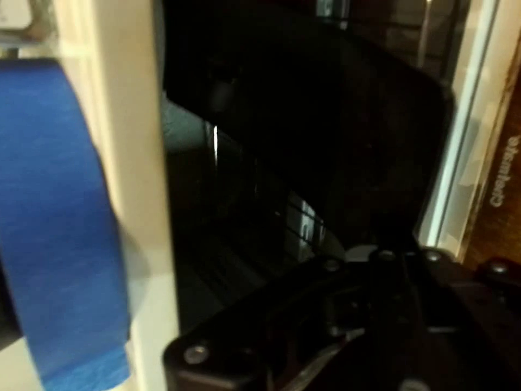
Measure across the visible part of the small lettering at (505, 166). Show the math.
Physical size ≈ 3.9 cm
Edge pixels: (494, 207), (515, 135)
Size in pixels = √((515 − 494)² + (207 − 135)²) = 75 px
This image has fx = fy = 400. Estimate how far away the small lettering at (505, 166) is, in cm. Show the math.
Depth = focal length × physical size ÷ size in pixels = 400 × 3.9 ÷ 75 = 20.8 cm
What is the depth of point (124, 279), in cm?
11.8
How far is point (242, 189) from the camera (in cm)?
39.9
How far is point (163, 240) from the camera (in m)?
0.12
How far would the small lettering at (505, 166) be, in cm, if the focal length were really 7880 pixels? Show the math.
Depth = focal length × physical size ÷ size in pixels = 7880 × 3.9 ÷ 75 = 409.8 cm
